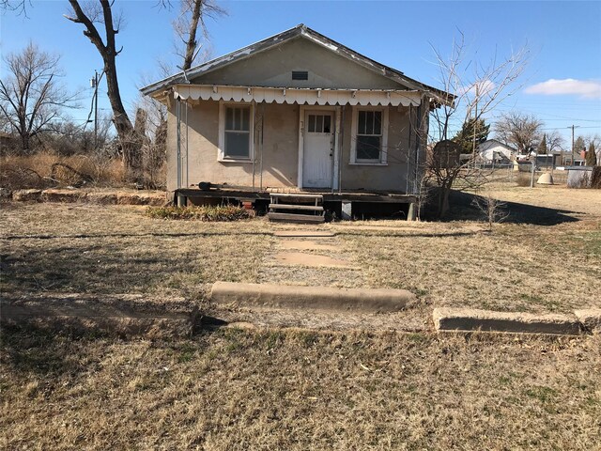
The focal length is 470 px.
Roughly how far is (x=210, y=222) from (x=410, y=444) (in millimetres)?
7666

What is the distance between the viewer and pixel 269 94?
35.0 feet

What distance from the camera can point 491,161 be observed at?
481 inches

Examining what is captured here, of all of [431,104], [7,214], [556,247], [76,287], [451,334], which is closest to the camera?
[451,334]

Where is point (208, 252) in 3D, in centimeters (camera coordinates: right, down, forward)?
(-131, 38, 670)

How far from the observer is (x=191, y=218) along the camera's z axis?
393 inches

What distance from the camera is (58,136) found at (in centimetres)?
4072

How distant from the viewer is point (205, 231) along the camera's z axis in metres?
8.54

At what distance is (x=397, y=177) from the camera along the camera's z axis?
1220cm

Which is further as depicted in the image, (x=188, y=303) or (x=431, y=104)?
(x=431, y=104)

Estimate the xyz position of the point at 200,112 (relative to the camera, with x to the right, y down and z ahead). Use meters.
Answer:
(-2.53, -2.86, 12.01)

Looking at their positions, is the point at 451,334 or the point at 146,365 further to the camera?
the point at 451,334

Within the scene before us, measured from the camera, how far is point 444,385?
3279 mm

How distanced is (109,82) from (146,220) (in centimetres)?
1055

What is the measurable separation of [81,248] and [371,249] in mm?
4246

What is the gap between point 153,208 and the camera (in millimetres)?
11062

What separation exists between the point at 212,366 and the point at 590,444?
2380 millimetres

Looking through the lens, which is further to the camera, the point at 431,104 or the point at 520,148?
the point at 520,148

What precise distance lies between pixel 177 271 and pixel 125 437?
308 cm

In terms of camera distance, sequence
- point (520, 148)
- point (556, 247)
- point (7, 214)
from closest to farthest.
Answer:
point (556, 247) < point (7, 214) < point (520, 148)

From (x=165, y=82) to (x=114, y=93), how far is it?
297 inches

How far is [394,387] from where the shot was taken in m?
3.23

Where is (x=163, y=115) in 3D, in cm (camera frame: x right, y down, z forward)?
(-615, -497, 2136)
